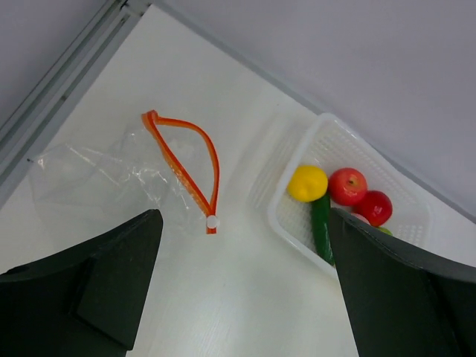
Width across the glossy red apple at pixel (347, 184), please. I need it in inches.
3.0 in
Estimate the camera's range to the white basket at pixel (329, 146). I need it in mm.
606 mm
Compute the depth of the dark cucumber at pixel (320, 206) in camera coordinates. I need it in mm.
571 mm
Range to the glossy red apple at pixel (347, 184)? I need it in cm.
57.4 cm
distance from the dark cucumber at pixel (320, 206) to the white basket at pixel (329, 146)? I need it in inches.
5.1 in
